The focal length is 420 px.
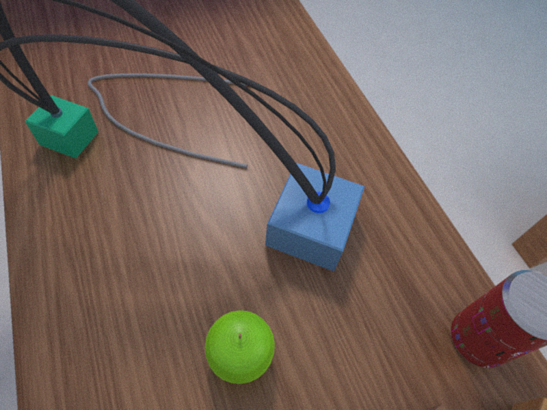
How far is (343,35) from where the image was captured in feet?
7.330

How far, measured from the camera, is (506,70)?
216.8 centimetres

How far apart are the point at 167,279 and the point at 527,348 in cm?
37.7

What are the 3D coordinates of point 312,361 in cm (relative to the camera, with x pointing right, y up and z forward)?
(4.3, -16.9, 45.8)

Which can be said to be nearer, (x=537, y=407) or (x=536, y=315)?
(x=536, y=315)

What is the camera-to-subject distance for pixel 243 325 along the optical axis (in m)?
0.410

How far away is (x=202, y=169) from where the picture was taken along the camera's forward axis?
0.585 m

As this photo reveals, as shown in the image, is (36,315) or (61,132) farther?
(61,132)

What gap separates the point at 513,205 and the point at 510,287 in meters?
1.528

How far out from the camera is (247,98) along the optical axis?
0.666m

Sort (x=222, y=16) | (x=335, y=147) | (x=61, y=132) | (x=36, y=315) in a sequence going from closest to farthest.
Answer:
(x=36, y=315) < (x=61, y=132) < (x=335, y=147) < (x=222, y=16)

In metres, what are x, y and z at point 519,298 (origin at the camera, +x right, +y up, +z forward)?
(0.221, -0.084, 0.380)

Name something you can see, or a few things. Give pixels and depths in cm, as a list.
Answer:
- can (504, 321): 38.5 cm

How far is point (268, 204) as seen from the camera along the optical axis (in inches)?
22.11

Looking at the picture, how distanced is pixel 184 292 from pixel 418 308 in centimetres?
27.4

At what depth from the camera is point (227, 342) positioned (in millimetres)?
401

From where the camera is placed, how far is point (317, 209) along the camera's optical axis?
487 millimetres

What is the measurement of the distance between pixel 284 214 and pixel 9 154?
0.393m
